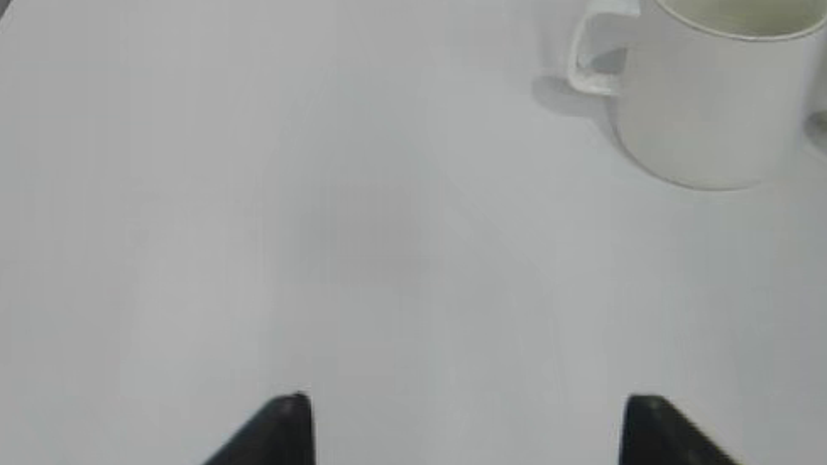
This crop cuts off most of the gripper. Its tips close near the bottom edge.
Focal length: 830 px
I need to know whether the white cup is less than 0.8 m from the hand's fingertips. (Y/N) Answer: Y
